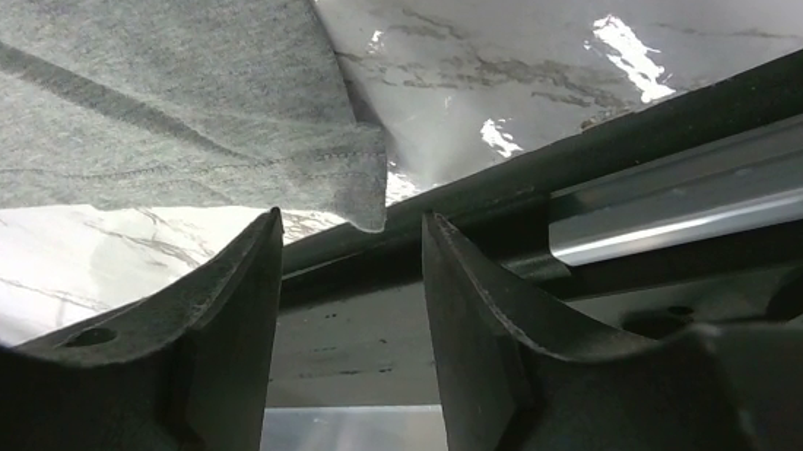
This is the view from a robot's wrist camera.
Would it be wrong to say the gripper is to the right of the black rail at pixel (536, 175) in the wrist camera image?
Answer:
yes
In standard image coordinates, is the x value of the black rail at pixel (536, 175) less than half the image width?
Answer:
no
